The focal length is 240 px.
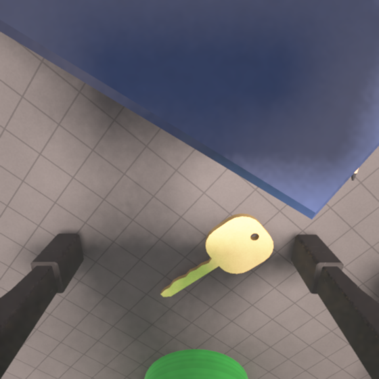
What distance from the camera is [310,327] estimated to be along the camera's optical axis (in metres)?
0.134

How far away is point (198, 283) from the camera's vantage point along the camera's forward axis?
4.85 inches

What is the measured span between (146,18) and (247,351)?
166 mm

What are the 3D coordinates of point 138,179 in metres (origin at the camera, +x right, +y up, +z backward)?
(-0.022, 0.004, -0.103)

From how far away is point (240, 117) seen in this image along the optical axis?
0.091 ft

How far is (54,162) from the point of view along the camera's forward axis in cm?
10.1

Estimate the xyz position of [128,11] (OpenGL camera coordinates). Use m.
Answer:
(-0.006, 0.018, -0.024)

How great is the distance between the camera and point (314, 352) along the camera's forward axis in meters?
0.141

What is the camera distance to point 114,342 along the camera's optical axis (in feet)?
0.460

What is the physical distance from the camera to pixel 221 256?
0.113 metres

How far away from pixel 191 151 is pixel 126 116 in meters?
0.028

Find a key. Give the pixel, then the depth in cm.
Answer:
(230, 249), 11.2 cm

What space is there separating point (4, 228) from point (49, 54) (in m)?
0.117

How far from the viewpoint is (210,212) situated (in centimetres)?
10.8
